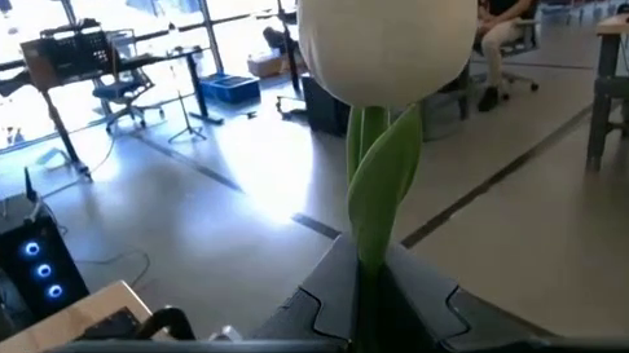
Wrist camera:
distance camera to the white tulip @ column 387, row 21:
0.09 metres
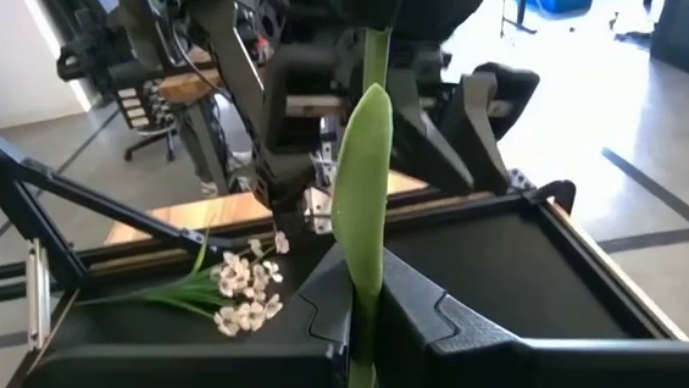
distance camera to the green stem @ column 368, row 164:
0.08 metres
